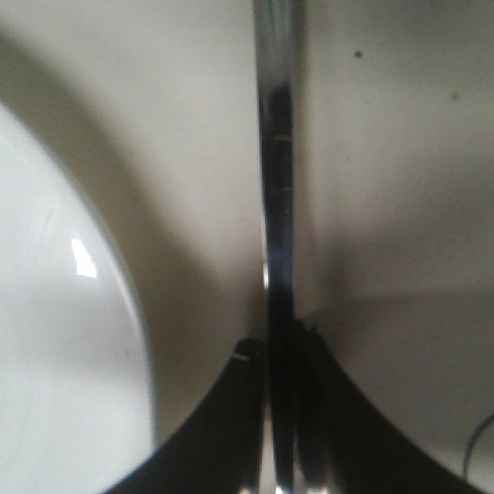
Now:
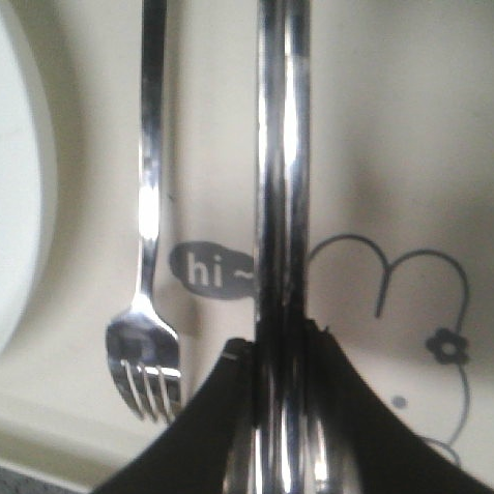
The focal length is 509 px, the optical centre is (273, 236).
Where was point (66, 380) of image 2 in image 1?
out of view
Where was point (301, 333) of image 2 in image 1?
on the gripper
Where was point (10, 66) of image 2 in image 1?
[92, 259]
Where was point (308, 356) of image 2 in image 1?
on the gripper
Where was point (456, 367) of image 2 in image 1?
out of view
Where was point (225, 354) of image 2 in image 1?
on the gripper
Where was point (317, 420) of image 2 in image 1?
on the gripper
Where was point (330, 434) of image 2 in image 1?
on the gripper
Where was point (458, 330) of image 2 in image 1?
out of view
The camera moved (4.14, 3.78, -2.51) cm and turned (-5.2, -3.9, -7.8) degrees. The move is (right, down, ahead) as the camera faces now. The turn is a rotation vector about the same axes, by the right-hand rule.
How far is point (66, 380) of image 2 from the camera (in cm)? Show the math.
Match in image 1: out of view, so can't triangulate
Depth by eye: about 18.1 cm
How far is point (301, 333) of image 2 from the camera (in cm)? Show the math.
Match in image 1: it moves with the camera, so can't triangulate
Depth by eye: about 11.0 cm
